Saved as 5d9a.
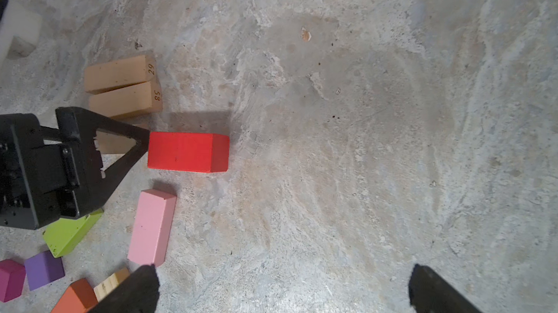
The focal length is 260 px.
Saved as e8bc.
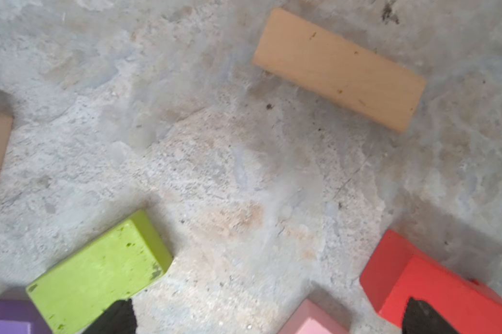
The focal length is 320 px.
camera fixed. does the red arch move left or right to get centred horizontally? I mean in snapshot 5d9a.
right
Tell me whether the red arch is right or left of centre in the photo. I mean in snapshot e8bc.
right
